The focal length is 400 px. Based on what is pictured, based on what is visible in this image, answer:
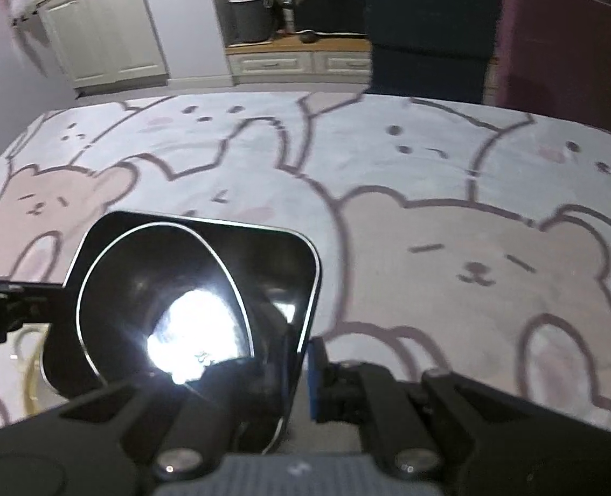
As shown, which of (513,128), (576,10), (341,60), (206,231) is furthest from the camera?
(341,60)

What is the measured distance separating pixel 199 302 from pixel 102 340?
0.172ft

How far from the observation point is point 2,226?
513 millimetres

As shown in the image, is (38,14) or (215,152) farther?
(38,14)

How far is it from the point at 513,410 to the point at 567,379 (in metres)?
0.30

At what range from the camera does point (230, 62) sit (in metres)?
2.13

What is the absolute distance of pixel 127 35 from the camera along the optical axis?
2104mm

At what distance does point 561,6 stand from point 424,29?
90.3 centimetres

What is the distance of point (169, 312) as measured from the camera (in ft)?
0.61

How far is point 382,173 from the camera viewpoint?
0.48m

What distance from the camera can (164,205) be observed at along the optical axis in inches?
19.22

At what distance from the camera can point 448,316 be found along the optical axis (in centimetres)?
34.8

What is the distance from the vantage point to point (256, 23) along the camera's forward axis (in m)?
1.96

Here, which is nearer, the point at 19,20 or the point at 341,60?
the point at 19,20

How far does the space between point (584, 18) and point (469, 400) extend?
1979 millimetres

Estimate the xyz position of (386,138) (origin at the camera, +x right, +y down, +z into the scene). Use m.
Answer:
(0.111, -0.149, 0.526)

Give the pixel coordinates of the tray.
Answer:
(244, 228)

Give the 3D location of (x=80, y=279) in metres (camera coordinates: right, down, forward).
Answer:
(-0.115, 0.016, 0.181)
